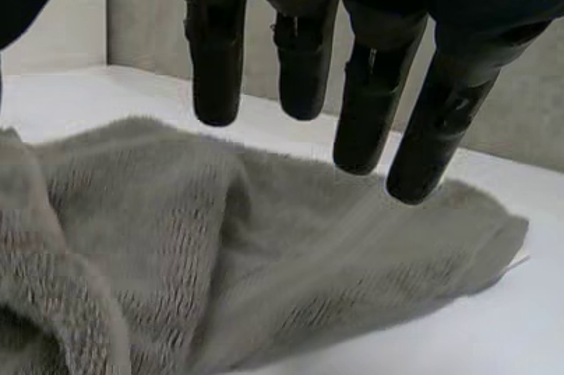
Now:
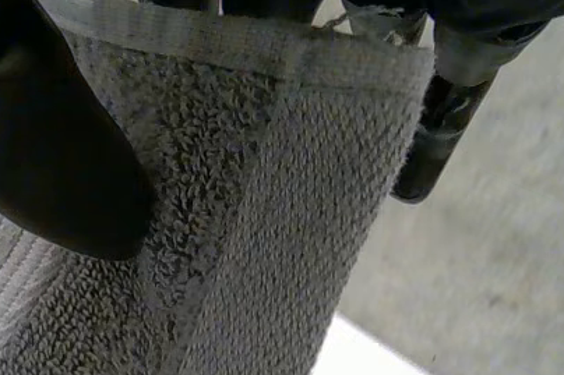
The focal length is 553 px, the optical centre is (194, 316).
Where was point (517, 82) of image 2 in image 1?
out of view
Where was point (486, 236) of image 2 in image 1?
out of view
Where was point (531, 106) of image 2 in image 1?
out of view
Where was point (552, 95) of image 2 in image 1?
out of view
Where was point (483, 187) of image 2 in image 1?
out of view
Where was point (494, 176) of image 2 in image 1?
out of view
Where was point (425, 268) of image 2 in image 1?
out of view
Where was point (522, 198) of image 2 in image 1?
out of view
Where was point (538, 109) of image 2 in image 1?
out of view
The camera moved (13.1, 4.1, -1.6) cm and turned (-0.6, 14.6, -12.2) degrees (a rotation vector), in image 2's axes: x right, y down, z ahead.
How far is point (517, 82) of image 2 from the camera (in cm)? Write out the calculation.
Same point in image 1: out of view, so can't triangulate
Depth by eye: about 52.9 cm
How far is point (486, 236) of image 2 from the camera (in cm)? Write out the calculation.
Same point in image 1: out of view, so can't triangulate
Depth by eye: about 57.6 cm
